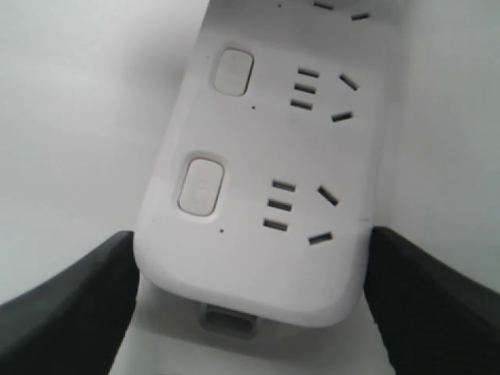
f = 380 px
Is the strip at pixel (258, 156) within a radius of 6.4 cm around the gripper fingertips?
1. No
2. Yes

2

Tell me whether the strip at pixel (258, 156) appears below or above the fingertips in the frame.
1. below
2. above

2

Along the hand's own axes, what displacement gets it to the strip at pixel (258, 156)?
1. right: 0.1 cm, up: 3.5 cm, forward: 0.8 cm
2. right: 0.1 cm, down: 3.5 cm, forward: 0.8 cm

1

